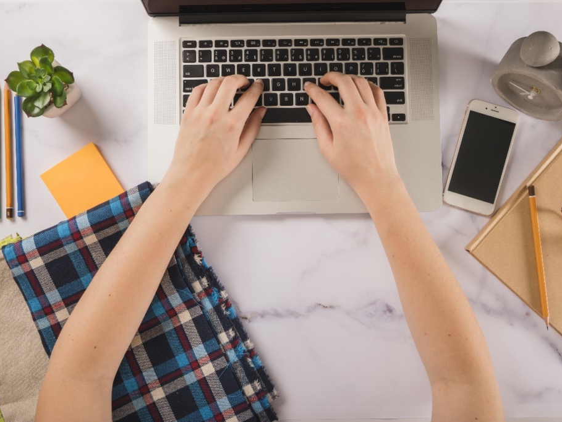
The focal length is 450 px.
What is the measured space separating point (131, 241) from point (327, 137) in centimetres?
35

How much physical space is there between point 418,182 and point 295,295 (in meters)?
0.29

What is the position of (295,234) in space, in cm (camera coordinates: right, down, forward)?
(3, 4, 80)

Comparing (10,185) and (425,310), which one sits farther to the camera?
(10,185)

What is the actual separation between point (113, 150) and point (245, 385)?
1.54 feet

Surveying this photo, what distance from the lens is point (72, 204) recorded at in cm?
80

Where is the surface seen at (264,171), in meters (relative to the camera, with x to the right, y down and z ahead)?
(-0.03, -0.07, 0.77)

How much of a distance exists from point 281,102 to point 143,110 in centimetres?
25

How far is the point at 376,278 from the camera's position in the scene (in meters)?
0.79

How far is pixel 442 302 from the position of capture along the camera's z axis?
67 centimetres

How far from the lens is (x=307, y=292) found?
2.59 ft

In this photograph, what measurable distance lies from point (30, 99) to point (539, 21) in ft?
2.89

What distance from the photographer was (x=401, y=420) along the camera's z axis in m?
0.78

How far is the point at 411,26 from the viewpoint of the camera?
0.77m

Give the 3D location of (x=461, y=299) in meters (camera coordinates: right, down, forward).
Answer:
(0.27, 0.13, 0.68)

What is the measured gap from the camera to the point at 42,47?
0.73 metres

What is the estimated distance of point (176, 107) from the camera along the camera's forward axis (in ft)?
2.55

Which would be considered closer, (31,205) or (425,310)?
(425,310)

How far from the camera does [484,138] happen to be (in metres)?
0.79

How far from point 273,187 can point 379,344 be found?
0.33 metres
